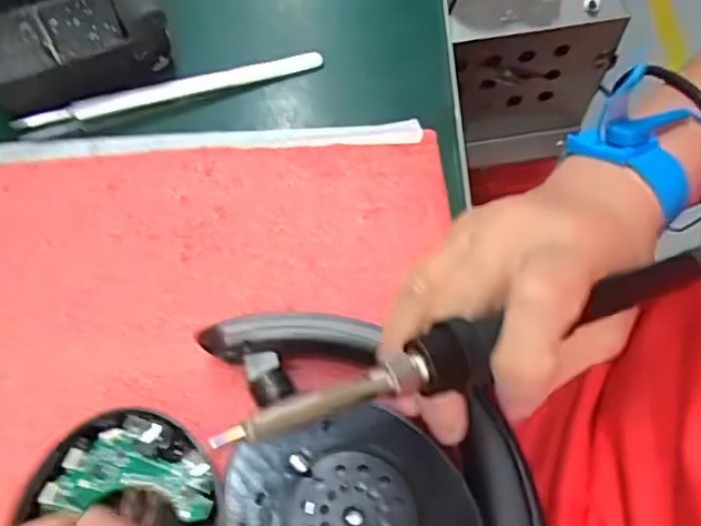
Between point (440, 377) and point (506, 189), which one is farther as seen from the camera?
point (506, 189)

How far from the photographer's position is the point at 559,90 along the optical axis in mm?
646

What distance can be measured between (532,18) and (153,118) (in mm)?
387

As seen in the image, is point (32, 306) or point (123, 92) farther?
point (123, 92)

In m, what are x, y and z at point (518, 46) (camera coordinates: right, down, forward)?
(0.148, -0.191, 0.584)

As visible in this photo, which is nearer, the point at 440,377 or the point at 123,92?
the point at 440,377

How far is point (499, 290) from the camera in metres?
0.22

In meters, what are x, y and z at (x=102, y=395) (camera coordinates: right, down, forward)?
(-0.099, 0.053, 0.261)

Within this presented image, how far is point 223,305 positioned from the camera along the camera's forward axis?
10.92 inches

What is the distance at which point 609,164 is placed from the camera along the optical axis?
282 millimetres

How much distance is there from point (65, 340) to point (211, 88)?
0.14 metres

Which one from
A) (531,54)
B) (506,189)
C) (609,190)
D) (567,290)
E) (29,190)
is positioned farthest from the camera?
(506,189)

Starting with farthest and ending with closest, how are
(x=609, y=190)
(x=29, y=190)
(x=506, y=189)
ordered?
(x=506, y=189)
(x=29, y=190)
(x=609, y=190)

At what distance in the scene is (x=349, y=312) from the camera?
0.908ft

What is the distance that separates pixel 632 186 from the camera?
10.74 inches

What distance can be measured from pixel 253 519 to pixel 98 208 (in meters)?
0.16

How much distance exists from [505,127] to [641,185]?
433 mm

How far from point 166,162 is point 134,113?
3.9cm

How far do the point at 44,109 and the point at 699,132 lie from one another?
12.01 inches

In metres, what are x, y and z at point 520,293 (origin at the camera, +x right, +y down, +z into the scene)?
(0.050, 0.009, 0.196)

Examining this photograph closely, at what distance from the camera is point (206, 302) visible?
0.28m

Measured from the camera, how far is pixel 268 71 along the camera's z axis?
0.34 m

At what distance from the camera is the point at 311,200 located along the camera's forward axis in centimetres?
29.7
